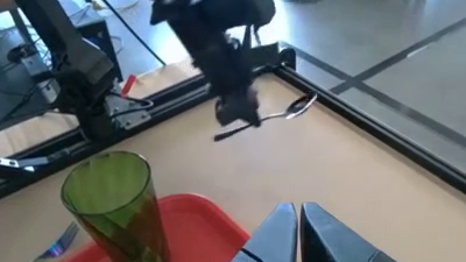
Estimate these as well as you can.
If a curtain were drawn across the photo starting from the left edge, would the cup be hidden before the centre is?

yes

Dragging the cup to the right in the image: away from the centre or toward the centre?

toward the centre

